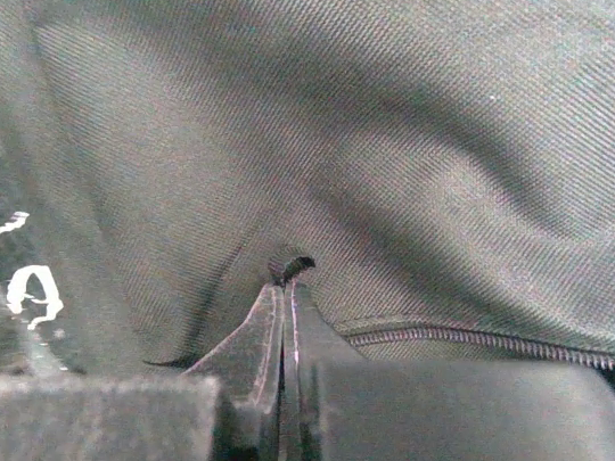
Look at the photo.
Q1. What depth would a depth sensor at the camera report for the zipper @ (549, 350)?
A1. 5 inches

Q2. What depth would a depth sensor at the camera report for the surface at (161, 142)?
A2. 6 inches

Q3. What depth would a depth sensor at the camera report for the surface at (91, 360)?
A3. 7 inches

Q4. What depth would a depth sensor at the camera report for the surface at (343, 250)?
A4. 6 inches

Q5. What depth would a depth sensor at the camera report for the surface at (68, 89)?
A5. 5 inches

